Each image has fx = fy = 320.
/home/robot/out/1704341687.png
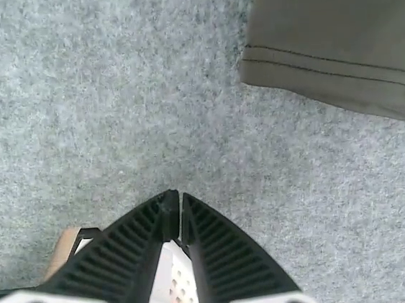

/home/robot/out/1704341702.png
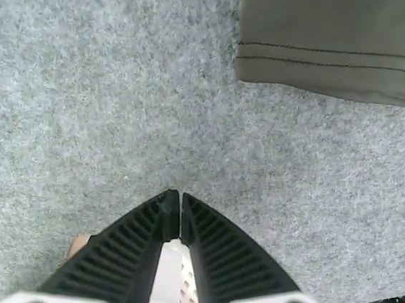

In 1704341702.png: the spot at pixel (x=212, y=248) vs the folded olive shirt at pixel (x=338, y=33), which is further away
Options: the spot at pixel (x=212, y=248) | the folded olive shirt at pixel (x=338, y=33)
the folded olive shirt at pixel (x=338, y=33)

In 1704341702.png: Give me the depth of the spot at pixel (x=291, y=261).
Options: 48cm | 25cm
25cm

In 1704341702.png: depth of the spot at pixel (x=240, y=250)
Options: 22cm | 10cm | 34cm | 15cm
10cm

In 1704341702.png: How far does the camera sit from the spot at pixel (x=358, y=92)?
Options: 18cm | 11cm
18cm

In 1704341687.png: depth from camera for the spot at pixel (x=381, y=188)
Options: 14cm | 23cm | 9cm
23cm

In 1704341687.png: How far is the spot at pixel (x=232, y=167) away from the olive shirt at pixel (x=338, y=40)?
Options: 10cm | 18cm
10cm

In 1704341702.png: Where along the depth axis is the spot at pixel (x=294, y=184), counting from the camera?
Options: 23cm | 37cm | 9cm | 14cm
23cm

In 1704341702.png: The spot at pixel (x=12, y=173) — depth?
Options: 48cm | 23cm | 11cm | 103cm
23cm

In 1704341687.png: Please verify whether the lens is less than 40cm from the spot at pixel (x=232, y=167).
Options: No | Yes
Yes

